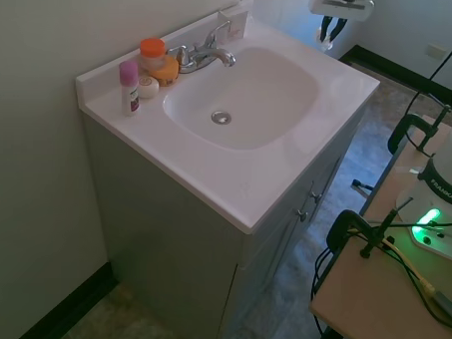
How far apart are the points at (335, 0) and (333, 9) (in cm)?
2.8
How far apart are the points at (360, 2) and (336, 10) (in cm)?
7.3
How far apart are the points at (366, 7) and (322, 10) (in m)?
0.135
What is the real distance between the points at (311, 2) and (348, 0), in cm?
10.7
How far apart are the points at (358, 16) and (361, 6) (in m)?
0.032
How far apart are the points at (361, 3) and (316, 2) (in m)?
0.140
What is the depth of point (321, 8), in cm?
118.8
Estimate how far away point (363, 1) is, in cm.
117.4
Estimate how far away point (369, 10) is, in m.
1.203
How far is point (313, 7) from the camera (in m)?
1.184
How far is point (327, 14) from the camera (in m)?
1.205
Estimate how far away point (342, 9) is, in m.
1.197
